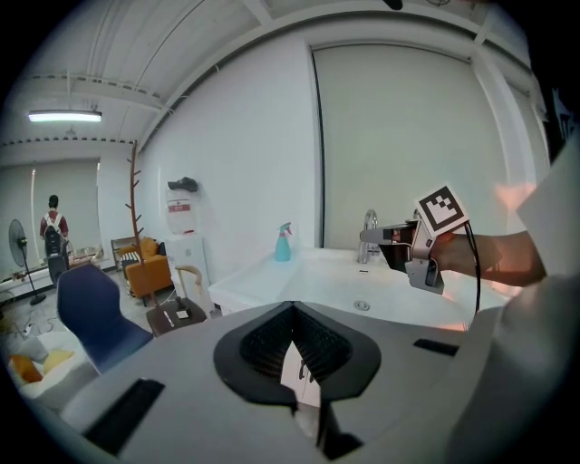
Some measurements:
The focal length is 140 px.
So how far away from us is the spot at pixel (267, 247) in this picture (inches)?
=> Roughly 35.7 in.
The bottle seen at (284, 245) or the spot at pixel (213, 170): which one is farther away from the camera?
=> It's the spot at pixel (213, 170).
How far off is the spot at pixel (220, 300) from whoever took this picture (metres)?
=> Somewhere near 0.373 m.
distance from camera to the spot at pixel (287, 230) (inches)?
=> 32.4 in or so.
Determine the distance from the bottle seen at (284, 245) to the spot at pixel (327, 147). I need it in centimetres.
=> That's roughly 68.6 cm.
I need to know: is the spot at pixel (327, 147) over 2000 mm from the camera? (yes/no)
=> No.
